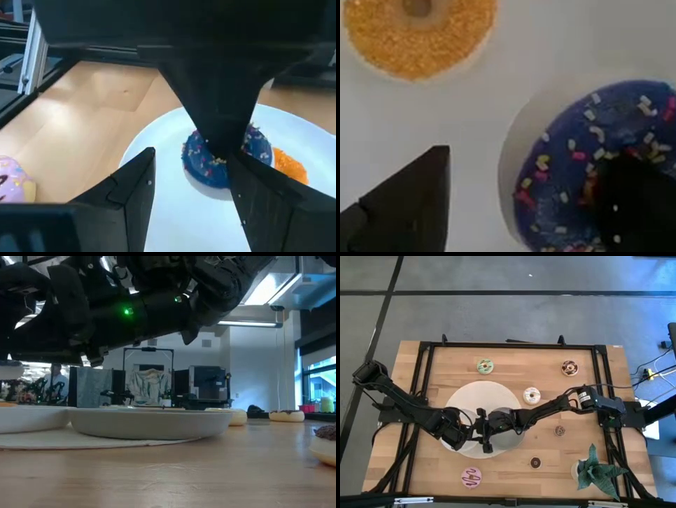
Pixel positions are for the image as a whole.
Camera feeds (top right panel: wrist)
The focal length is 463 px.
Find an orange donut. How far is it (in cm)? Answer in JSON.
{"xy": [419, 3], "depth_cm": 13.5}
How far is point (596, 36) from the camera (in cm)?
16.8
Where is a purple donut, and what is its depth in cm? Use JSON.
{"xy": [625, 130], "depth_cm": 9.4}
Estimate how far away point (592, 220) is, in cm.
9.8
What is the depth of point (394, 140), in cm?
16.3
